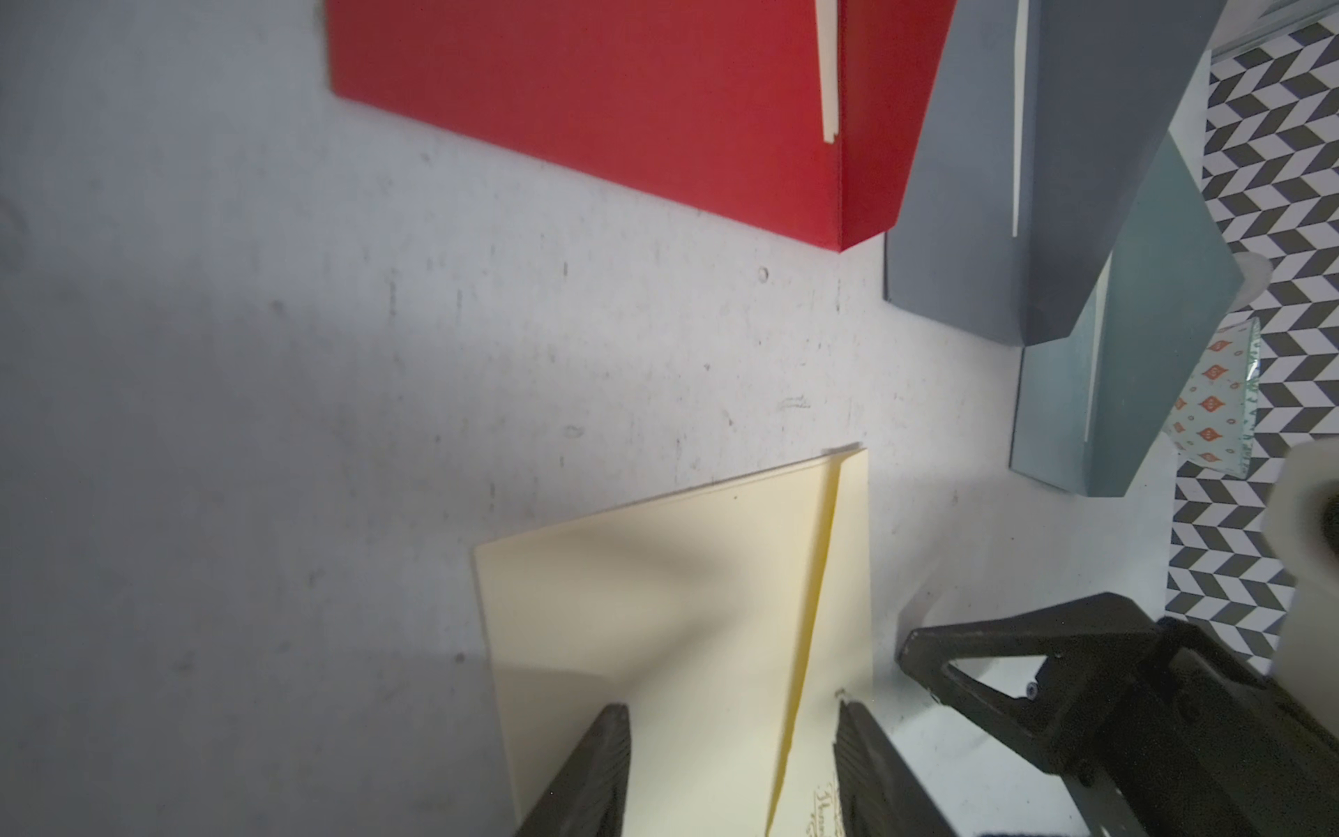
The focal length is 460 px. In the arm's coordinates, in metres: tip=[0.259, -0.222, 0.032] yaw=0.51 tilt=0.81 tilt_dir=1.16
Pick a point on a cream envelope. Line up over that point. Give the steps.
Cream envelope: pixel (685, 605)
Where the gripper would land: (664, 682)
Gap right in the image: about 0.006 m
Gap up in the image: about 0.016 m
Image right, in the arm's axes = (cos(yaw), sin(yaw)) = (cos(0.51), sin(0.51)) = (0.873, 0.488)
Image up, in the arm's axes = (-sin(yaw), cos(yaw)) = (-0.488, 0.873)
Move = gap right * image right + gap up * image up = 0.006 * (0.873, 0.488) + 0.016 * (-0.488, 0.873) = (-0.003, 0.017) m
Goal = tip + move = (0.259, -0.222) + (-0.003, 0.017) = (0.256, -0.205) m
Length of the move = sqrt((-0.003)^2 + 0.017^2) = 0.017 m
Lined up before the move (within 0.02 m)? 0.017 < 0.02, so yes
